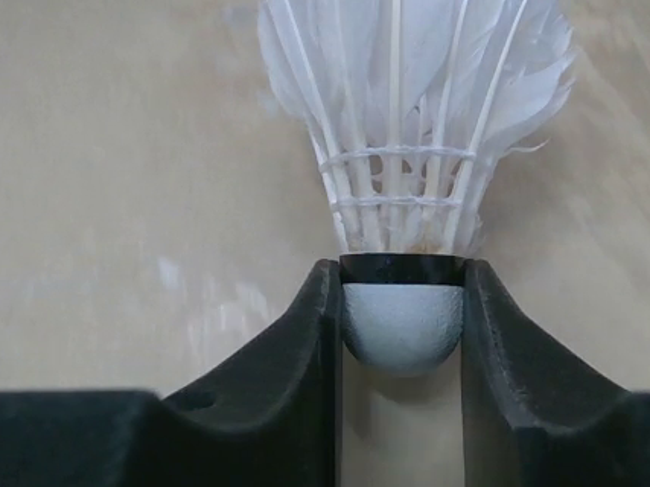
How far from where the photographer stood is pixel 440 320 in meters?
0.128

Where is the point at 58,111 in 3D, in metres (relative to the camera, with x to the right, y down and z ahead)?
(-0.072, -0.036, 0.189)

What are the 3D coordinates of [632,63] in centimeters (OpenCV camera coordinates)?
(9.1, -5.3, 18.3)

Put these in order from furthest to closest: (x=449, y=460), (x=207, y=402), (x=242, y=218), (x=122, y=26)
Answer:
(x=122, y=26)
(x=242, y=218)
(x=449, y=460)
(x=207, y=402)

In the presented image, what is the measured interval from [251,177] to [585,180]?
9.0cm

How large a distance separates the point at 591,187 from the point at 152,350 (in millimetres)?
120

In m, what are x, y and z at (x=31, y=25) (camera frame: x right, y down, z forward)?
(-0.084, -0.063, 0.200)

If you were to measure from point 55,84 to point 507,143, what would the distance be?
0.427ft

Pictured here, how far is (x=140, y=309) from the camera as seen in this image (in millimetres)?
170

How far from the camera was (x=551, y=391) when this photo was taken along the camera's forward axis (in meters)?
0.074

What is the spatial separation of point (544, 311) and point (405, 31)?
0.081m

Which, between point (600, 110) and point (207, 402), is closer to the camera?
point (207, 402)

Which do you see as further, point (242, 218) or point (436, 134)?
point (242, 218)

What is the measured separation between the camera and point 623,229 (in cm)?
16.7

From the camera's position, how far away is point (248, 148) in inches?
7.17

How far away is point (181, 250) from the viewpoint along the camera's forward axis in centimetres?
17.4

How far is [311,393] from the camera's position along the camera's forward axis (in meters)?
0.084

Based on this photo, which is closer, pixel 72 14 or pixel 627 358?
pixel 627 358

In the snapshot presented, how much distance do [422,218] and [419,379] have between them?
0.049 metres

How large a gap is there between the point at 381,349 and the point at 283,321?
2.9 centimetres

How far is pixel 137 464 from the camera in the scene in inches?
1.61

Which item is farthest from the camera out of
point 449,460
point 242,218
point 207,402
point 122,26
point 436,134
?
point 122,26

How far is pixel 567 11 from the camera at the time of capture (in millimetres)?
190
